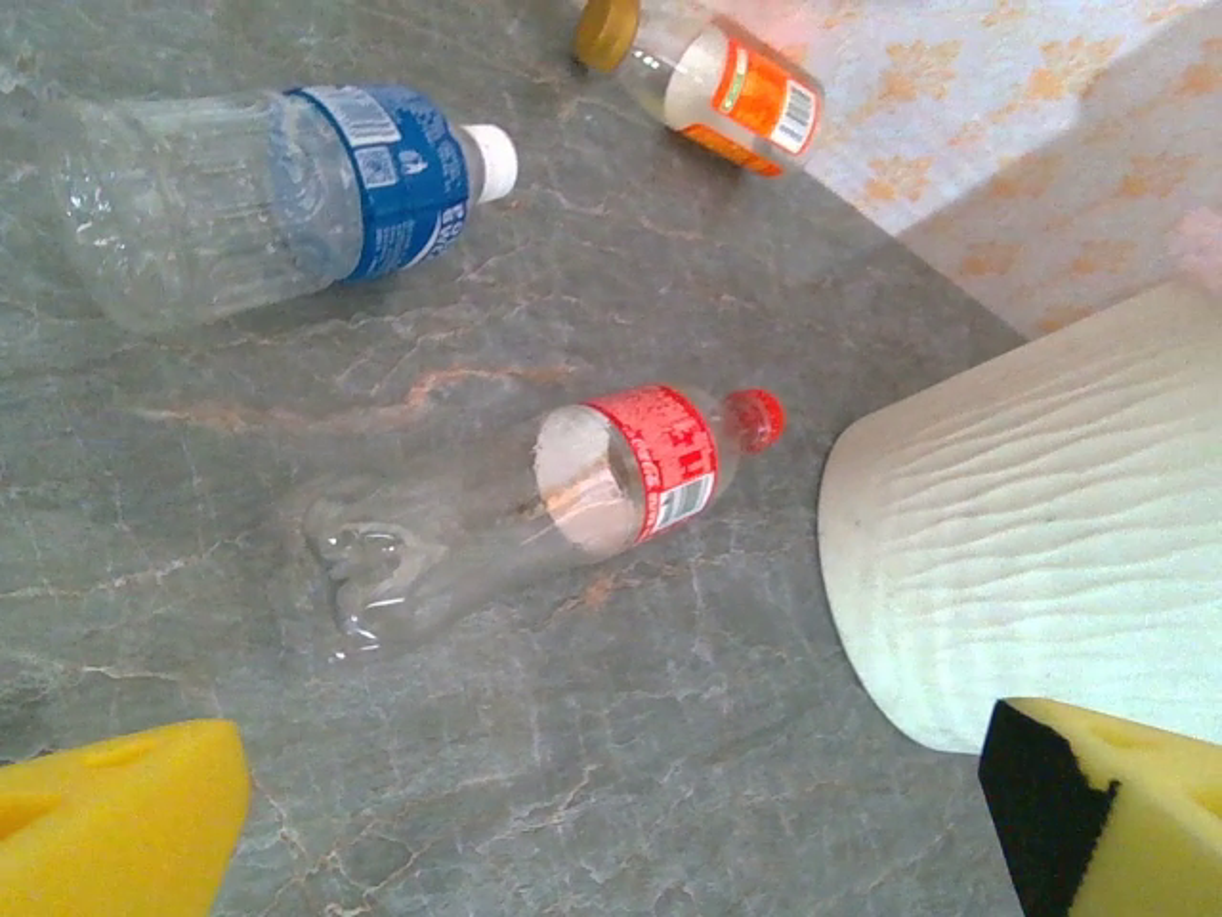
The blue-labelled bottle at (210, 209) width?
Answer: ~62 mm
What is the length of the blue-labelled bottle at (210, 209) at its widest or tallest, whichever is longer?
Answer: ~158 mm
